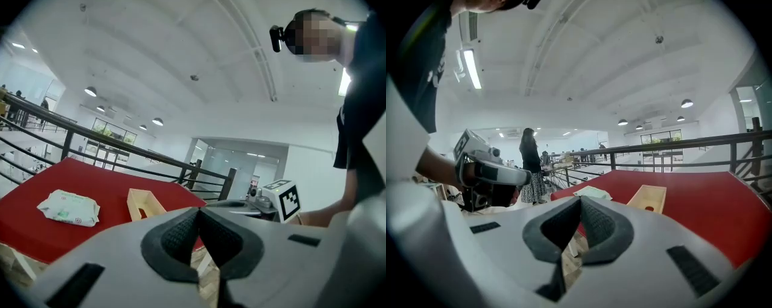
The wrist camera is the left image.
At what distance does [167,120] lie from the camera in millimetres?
6218

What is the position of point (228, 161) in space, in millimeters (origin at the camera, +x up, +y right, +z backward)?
(-403, 1788, -4882)

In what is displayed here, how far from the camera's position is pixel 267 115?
2.326m

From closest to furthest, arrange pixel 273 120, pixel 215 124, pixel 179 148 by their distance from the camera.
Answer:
pixel 273 120
pixel 215 124
pixel 179 148

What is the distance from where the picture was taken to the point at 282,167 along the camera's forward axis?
9.979ft

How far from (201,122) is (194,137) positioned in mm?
714

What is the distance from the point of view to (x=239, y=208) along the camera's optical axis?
0.163 meters

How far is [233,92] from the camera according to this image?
2889 millimetres

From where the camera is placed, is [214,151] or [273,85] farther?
[214,151]

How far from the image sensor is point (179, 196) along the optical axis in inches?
34.53

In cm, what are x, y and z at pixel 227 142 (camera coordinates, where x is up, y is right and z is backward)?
(61.3, 174.5, -487.0)

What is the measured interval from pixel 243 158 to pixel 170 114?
467.7 centimetres

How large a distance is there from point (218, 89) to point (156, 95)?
2.966 metres

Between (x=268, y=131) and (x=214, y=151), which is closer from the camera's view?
(x=268, y=131)

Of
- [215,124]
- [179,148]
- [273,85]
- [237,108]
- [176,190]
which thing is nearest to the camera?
[176,190]

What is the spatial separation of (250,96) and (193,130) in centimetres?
268.8

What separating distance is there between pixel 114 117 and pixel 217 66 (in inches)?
251.00

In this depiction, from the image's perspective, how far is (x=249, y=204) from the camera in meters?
0.179

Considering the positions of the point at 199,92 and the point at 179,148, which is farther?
the point at 179,148

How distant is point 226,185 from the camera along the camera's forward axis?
251.4 centimetres

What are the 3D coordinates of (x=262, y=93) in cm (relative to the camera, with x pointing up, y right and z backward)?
(187.2, 208.6, -240.7)

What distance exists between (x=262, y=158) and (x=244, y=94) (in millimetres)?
2786

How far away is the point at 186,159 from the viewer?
4.687 meters
